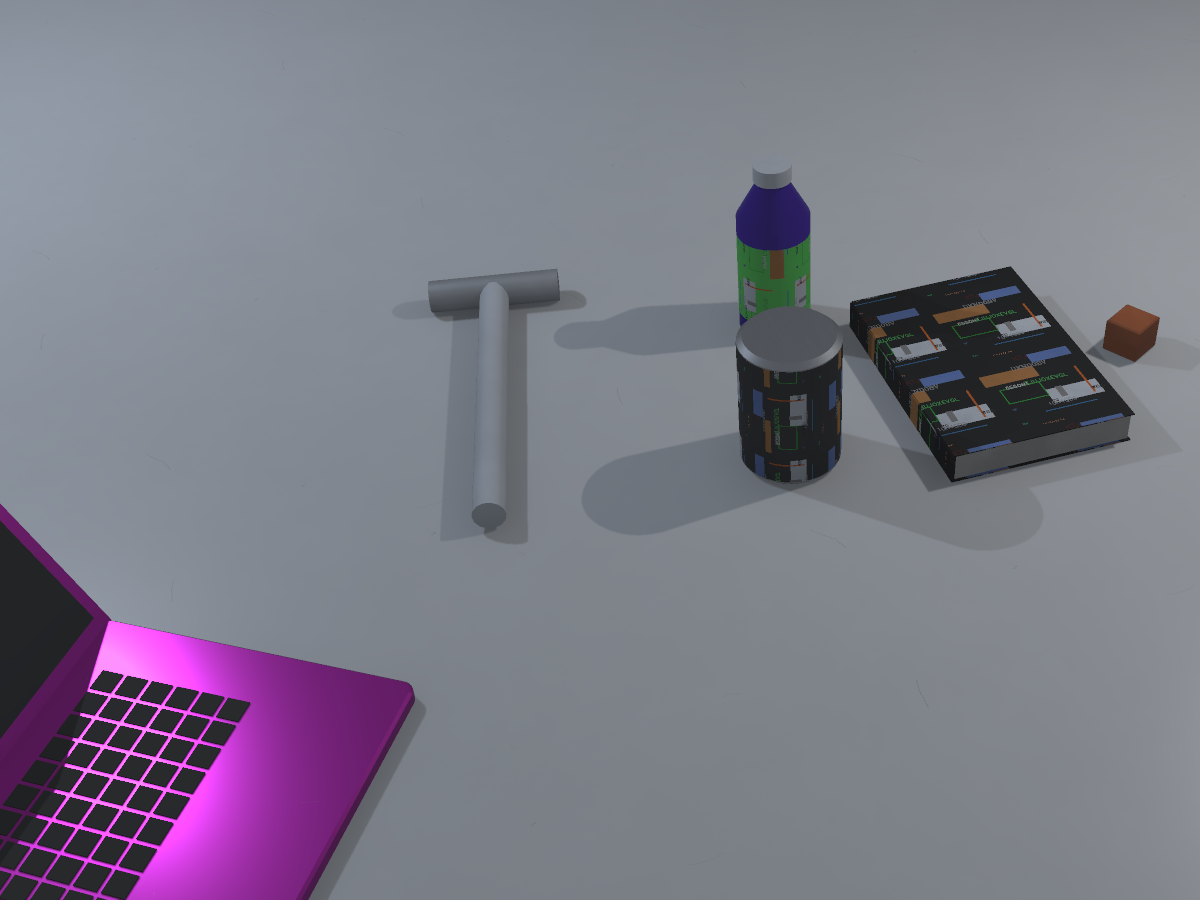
1. Find the real distance, not the image one, between the bottle at <773, 241> and the book at <988, 374>.
Around 19.1 cm
2. The surface at <291, 853> nearer to the lens than the can at <790, 394>? (yes/no)
Yes
3. Compute the depth of the book at <988, 374> in camera coordinates.
Around 113.9 cm
4. For this photo, is the cube at <1131, 332> or the surface at <399, 691> closer to the camera?
The surface at <399, 691>
5. Please report the distance between the lens and the bottle at <773, 241>.
Around 117.3 cm
6. What depth would a depth sensor at the camera report for the surface at <1014, 267>?
Around 128.4 cm
7. the depth at the surface at <481, 366>?
Around 120.6 cm
8. If I'm looking through this camera, how far away is the surface at <779, 330>?
Around 106.2 cm
